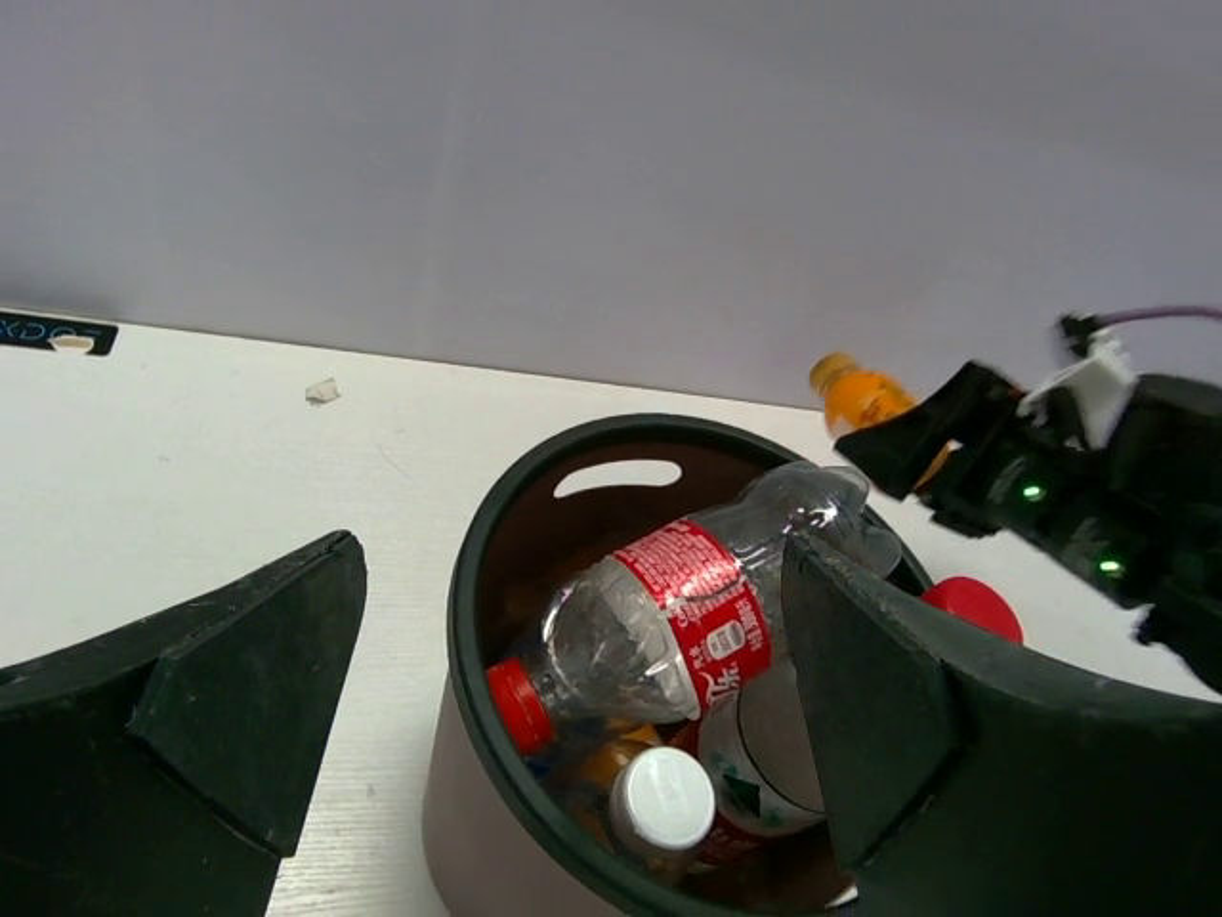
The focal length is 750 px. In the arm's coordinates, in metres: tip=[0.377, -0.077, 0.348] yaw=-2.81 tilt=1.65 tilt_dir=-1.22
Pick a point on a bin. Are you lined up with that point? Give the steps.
Bin: at (506, 854)
Going straight down, the gripper lands at: (480, 734)
Gap right in the image ≈ 0.022 m
Gap up in the image ≈ -0.013 m
Image right, in the arm's axes = (cos(yaw), sin(yaw)) = (cos(-2.81), sin(-2.81)) = (-0.946, -0.326)
Image up, in the arm's axes = (-sin(yaw), cos(yaw)) = (0.326, -0.946)
Move = gap right × image right + gap up × image up = 0.022 × (-0.946, -0.326) + (-0.013) × (0.326, -0.946) = (-0.025, 0.005) m
Goal = tip + move = (0.377, -0.077) + (-0.025, 0.005) = (0.352, -0.072) m
Distance to move = √((-0.025)² + 0.005²) = 0.025 m
Lined up (within 0.02 m)? 0.025 ≥ 0.02, so no
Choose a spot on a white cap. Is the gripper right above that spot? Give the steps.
White cap: at (663, 801)
Going straight down, the gripper lands at: (480, 734)
Gap right in the image ≈ 0.061 m
Gap up in the image ≈ -0.006 m
Image right, in the arm's axes = (cos(yaw), sin(yaw)) = (cos(-2.81), sin(-2.81)) = (-0.946, -0.326)
Image up, in the arm's axes = (-sin(yaw), cos(yaw)) = (0.326, -0.946)
Move = gap right × image right + gap up × image up = 0.061 × (-0.946, -0.326) + (-0.006) × (0.326, -0.946) = (-0.060, -0.014) m
Goal = tip + move = (0.377, -0.077) + (-0.060, -0.014) = (0.317, -0.091) m
Distance to move = √((-0.060)² + (-0.014)²) = 0.062 m
Lined up (within 0.02 m)? 0.062 ≥ 0.02, so no
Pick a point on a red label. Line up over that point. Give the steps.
Red label: at (694, 577)
Going straight down, the gripper lands at: (480, 734)
Gap right in the image ≈ 0.060 m
Gap up in the image ≈ 0.051 m
Image right, in the arm's axes = (cos(yaw), sin(yaw)) = (cos(-2.81), sin(-2.81)) = (-0.946, -0.326)
Image up, in the arm's axes = (-sin(yaw), cos(yaw)) = (0.326, -0.946)
Move = gap right × image right + gap up × image up = 0.060 × (-0.946, -0.326) + 0.051 × (0.326, -0.946) = (-0.040, -0.068) m
Goal = tip + move = (0.377, -0.077) + (-0.040, -0.068) = (0.337, -0.145) m
Distance to move = √((-0.040)² + (-0.068)²) = 0.079 m
Lined up already (within 0.02 m)? 0.079 ≥ 0.02, so no
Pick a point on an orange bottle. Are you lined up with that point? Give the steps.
Orange bottle: at (860, 396)
Going straight down, the gripper lands at: (480, 734)
Gap right in the image ≈ 0.259 m
Gap up in the image ≈ 0.322 m
Image right, in the arm's axes = (cos(yaw), sin(yaw)) = (cos(-2.81), sin(-2.81)) = (-0.946, -0.326)
Image up, in the arm's axes = (-sin(yaw), cos(yaw)) = (0.326, -0.946)
Move = gap right × image right + gap up × image up = 0.259 × (-0.946, -0.326) + 0.322 × (0.326, -0.946) = (-0.140, -0.389) m
Goal = tip + move = (0.377, -0.077) + (-0.140, -0.389) = (0.237, -0.466) m
Distance to move = √((-0.140)² + (-0.389)²) = 0.413 m
Lined up (within 0.02 m)? 0.413 ≥ 0.02, so no
